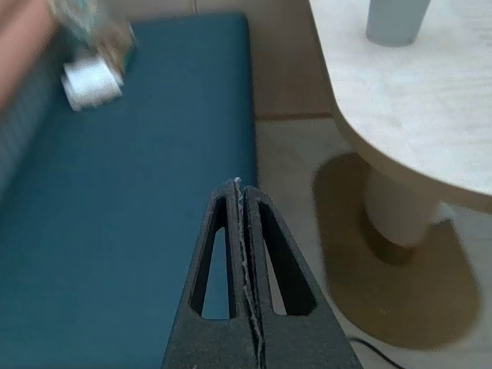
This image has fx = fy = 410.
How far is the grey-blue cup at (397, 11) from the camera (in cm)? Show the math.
Actual span ≈ 6.1 cm
Edges: (369, 8), (424, 15)
Apparent span = √((424 − 369)² + (15 − 8)²) = 55 px
Distance = focal length × actual span / apparent span = 410 × 6.1 / 55 = 45.5 cm
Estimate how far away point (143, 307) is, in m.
0.59
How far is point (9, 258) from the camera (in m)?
0.69
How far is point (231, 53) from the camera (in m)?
1.11
